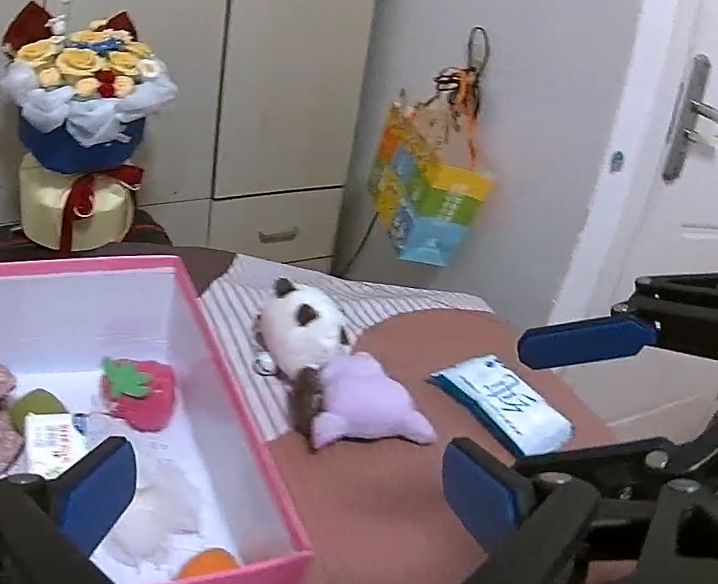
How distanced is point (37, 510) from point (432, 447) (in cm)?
43.6

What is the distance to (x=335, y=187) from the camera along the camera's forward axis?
55.81 inches

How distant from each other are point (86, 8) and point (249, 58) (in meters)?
0.346

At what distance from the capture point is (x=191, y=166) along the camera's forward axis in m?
1.162

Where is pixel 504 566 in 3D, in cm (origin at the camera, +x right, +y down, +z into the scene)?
(2.0, 3.6, 7.2)

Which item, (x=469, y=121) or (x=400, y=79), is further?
(x=400, y=79)

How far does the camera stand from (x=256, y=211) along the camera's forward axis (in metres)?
1.317

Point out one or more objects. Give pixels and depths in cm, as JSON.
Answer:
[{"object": "blue tissue pack", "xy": [505, 402], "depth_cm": 53.2}, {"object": "colourful bag", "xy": [429, 198], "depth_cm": 99.4}, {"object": "purple plush", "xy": [361, 410], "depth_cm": 46.5}, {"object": "wipes packet", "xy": [57, 442], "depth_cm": 34.1}, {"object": "flower bouquet", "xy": [85, 134], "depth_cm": 73.3}, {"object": "strawberry plush", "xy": [137, 394], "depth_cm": 41.1}]

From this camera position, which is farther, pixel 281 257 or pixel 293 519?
pixel 281 257

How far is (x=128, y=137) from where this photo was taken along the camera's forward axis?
2.690ft

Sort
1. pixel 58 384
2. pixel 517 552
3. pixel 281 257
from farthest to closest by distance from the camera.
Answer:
pixel 281 257 > pixel 58 384 > pixel 517 552

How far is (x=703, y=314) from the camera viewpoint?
212 mm

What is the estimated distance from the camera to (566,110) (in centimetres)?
87.5

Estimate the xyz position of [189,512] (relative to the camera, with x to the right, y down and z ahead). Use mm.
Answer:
(-106, 141, 352)

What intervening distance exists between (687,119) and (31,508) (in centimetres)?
103.5

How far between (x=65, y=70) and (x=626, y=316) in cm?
76.0

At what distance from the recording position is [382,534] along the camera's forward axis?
39.8cm

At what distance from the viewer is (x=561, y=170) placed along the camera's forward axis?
0.903m
